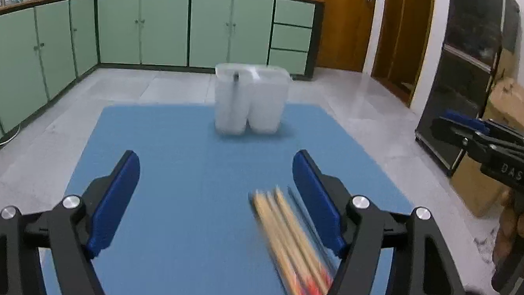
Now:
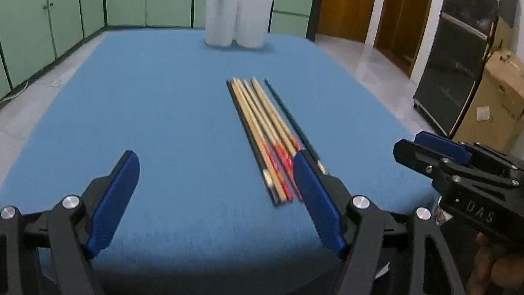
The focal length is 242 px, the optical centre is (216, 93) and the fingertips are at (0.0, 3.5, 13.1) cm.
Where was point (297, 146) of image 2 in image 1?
[325, 277]
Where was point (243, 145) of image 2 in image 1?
[268, 270]
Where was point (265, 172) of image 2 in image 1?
out of view
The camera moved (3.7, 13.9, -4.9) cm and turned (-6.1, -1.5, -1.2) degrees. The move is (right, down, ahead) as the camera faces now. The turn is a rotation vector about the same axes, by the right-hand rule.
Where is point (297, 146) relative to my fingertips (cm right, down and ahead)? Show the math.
Match in image 1: (325, 277)
Lens distortion: too large to triangulate
Depth by eye ~ 27.3 cm
Right of the camera ~ 9.7 cm
Down from the camera ~ 6.4 cm
Offset = (right, down, depth) - fingertips = (9.7, 6.4, 27.3) - (0.0, 3.5, 13.1) = (9.7, 2.9, 14.2) cm
Between the fingers? no
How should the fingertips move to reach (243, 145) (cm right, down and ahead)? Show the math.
Match in image 1: (268, 270)
Lens distortion: too large to triangulate
Depth by eye ~ 27.8 cm
Right of the camera ~ 3.2 cm
Down from the camera ~ 6.1 cm
Offset = (right, down, depth) - fingertips = (3.2, 6.1, 27.8) - (0.0, 3.5, 13.1) = (3.2, 2.6, 14.7) cm
Between the fingers? no
